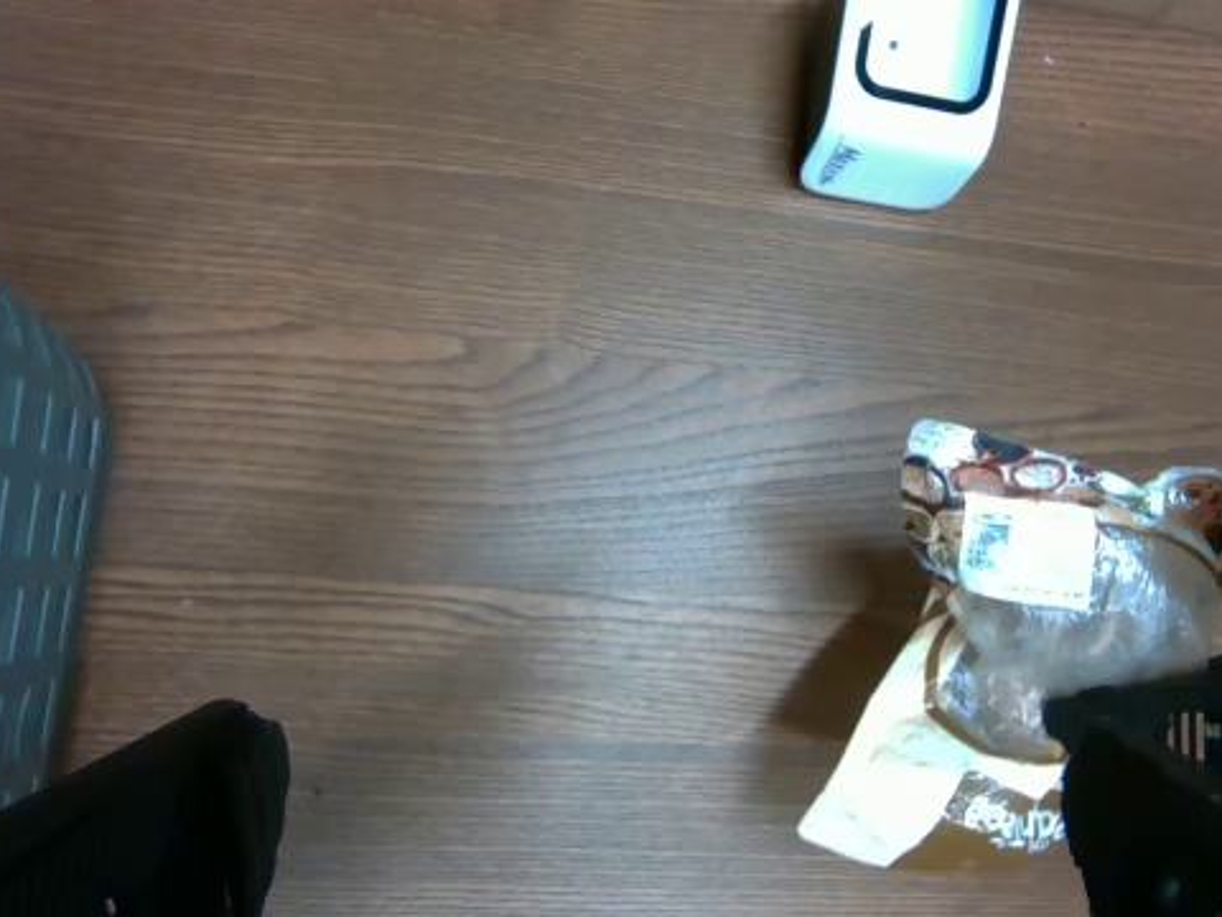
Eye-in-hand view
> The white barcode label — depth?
12.3 inches
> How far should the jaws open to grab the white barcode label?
1.8 inches
